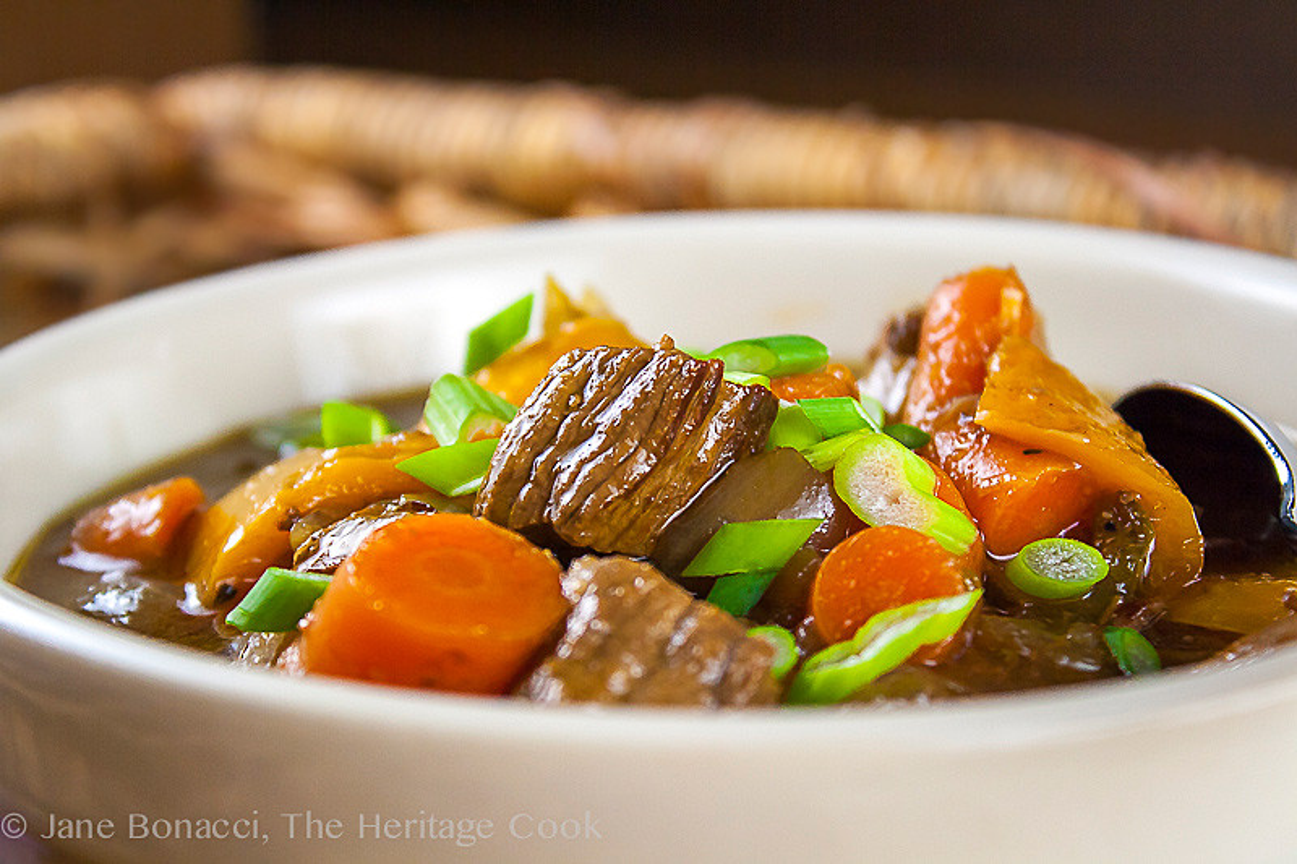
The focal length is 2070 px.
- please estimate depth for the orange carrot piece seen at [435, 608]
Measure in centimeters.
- The range from the camera to the orange carrot piece seen at [435, 608] is 19.3 centimeters.
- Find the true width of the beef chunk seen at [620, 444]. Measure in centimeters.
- The estimated width of the beef chunk seen at [620, 444] is 2.1 centimeters.
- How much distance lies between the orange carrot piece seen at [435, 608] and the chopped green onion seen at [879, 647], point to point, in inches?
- Taking depth into account, the orange carrot piece seen at [435, 608] and the chopped green onion seen at [879, 647] are 1.6 inches apart.
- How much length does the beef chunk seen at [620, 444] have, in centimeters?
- A ruler laid along the beef chunk seen at [620, 444] would read about 3.3 centimeters.
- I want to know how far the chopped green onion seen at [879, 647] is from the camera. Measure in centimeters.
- From where the picture was taken, the chopped green onion seen at [879, 647] is about 19.2 centimeters away.
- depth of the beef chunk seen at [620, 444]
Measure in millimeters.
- The beef chunk seen at [620, 444] appears at a camera distance of 217 millimeters.
